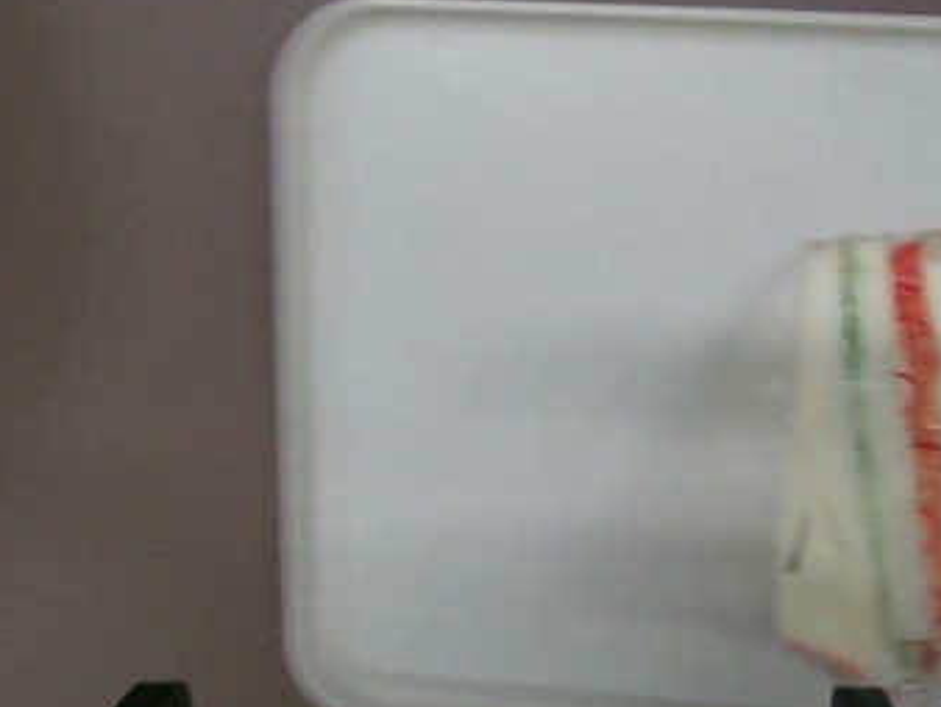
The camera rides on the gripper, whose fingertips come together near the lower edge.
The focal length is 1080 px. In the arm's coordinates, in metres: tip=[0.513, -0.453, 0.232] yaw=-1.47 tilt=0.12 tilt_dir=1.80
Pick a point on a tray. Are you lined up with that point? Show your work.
Tray: at (510, 313)
Spot straight below the gripper: (640, 388)
Error right in the picture ≈ -0.046 m
Error up in the picture ≈ 0.027 m
Picture right, in the arm's axes = (cos(yaw), sin(yaw)) = (cos(-1.47), sin(-1.47)) = (0.101, -0.995)
Picture up, in the arm's axes = (-sin(yaw), cos(yaw)) = (0.995, 0.101)
Move = error right * picture right + error up * picture up = -0.046 * (0.101, -0.995) + 0.027 * (0.995, 0.101) = (0.022, 0.048) m
Goal = tip + move = (0.513, -0.453) + (0.022, 0.048) = (0.535, -0.405) m
Length of the move = sqrt(0.022^2 + 0.048^2) = 0.053 m
Lined up (within 0.02 m)? 0.053 >= 0.02, so no
